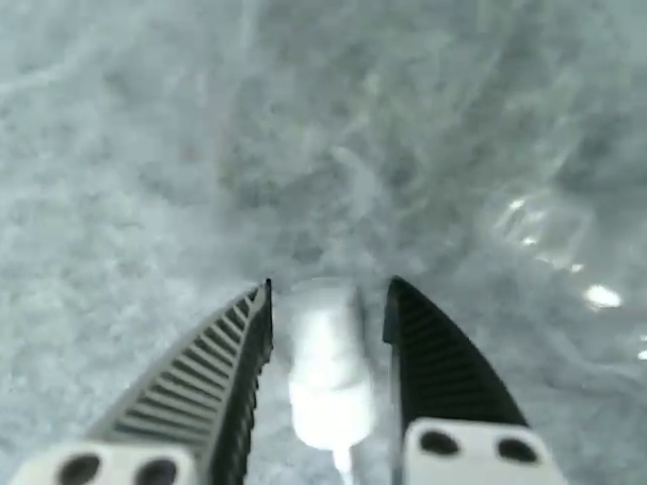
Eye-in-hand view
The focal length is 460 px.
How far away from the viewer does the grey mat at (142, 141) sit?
approx. 4.8 in
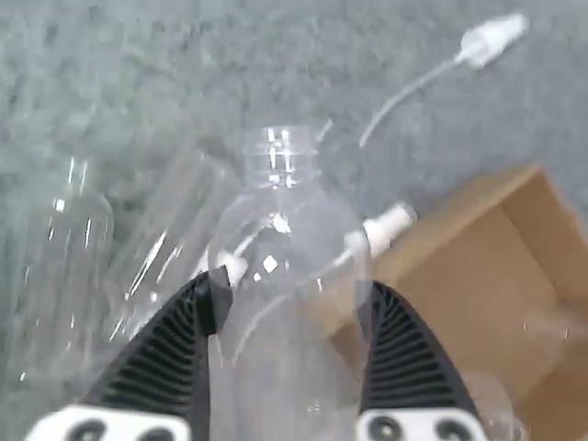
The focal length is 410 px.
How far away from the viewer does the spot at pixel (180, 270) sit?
approx. 9.7 in
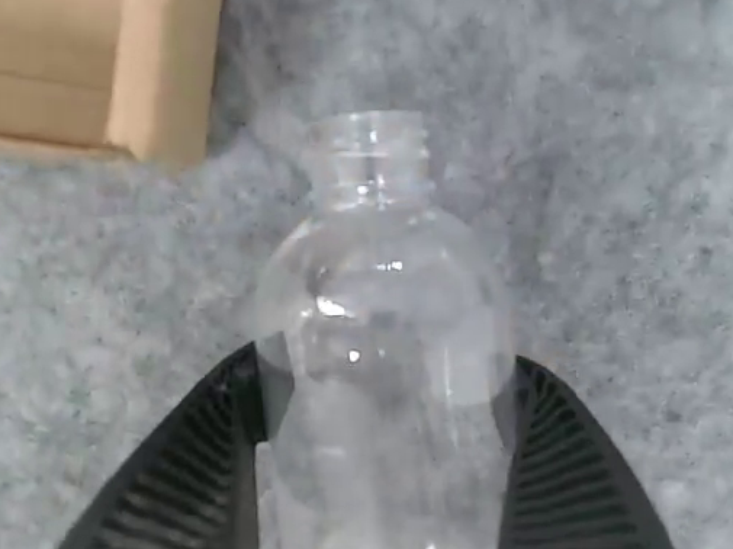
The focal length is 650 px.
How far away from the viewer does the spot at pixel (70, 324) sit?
approx. 5.4 in
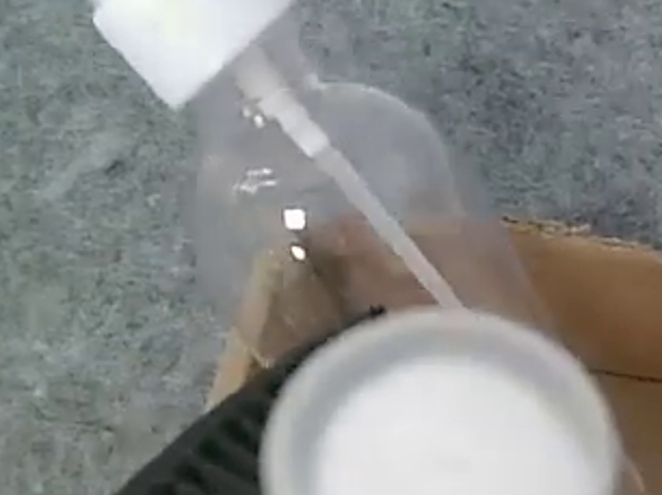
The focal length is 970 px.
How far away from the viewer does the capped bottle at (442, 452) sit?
approx. 3.2 in
